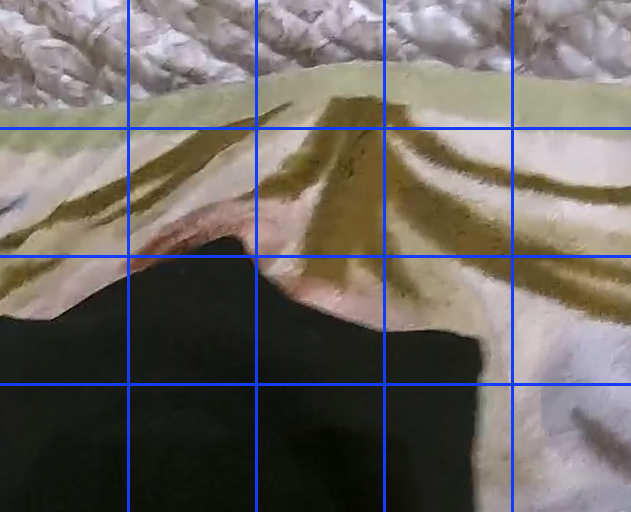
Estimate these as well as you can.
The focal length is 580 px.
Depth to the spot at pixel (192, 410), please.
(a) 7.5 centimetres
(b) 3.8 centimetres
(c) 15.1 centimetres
c

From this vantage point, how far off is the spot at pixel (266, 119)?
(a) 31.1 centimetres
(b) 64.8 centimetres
a

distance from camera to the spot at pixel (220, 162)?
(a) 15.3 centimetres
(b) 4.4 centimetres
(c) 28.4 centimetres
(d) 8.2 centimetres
c

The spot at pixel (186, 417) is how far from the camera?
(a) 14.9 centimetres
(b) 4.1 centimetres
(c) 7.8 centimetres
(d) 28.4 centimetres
a

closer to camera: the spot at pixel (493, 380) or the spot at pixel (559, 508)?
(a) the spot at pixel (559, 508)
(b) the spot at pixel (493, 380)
a

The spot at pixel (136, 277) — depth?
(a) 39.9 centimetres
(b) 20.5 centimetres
b

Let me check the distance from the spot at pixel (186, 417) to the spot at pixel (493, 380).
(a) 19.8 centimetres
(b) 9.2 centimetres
b

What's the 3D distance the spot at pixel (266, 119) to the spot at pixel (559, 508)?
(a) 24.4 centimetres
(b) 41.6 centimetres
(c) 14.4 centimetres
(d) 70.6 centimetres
a

